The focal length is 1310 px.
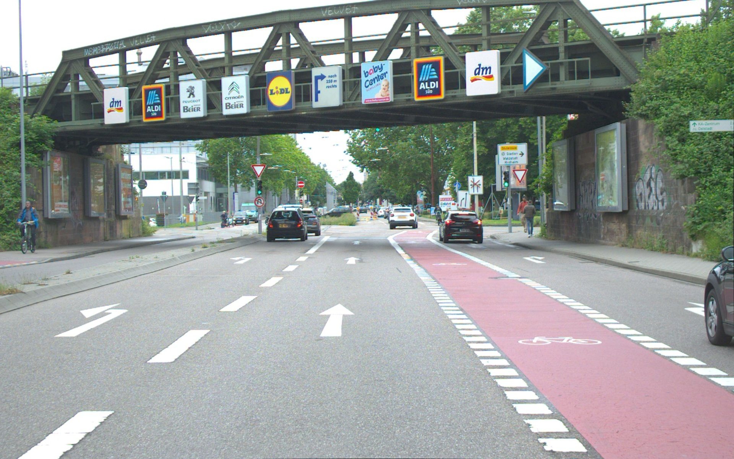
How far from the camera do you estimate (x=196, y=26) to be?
52465 millimetres

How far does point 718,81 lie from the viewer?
122ft

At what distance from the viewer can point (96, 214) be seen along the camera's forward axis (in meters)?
63.1

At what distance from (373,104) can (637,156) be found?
10773 millimetres

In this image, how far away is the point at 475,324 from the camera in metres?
16.4

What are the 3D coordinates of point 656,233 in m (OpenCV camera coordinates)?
(8.61, 0.25, 38.67)

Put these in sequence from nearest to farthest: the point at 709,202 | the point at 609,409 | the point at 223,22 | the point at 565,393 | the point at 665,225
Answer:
the point at 609,409, the point at 565,393, the point at 709,202, the point at 665,225, the point at 223,22

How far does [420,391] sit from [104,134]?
52450 millimetres

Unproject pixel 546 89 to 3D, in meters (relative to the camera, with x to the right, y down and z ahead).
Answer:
(6.06, -4.48, 43.60)

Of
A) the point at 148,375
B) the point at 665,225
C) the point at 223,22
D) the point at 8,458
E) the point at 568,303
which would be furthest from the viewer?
the point at 223,22

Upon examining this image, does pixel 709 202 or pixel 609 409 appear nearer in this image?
pixel 609 409

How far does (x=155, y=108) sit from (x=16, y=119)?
7.08 meters

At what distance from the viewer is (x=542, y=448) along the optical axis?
8219mm

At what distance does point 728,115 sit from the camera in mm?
35597

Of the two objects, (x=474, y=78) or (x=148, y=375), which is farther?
(x=474, y=78)

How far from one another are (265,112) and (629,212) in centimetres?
1529

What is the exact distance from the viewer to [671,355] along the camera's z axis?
1307 cm

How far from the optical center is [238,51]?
5144cm

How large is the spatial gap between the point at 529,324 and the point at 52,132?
135 ft

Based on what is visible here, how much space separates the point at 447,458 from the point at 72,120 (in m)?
53.5

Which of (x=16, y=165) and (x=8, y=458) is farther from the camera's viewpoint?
(x=16, y=165)

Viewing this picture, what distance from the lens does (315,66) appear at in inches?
1953

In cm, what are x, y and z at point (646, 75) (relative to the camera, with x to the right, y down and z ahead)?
(896, -470, 4160)
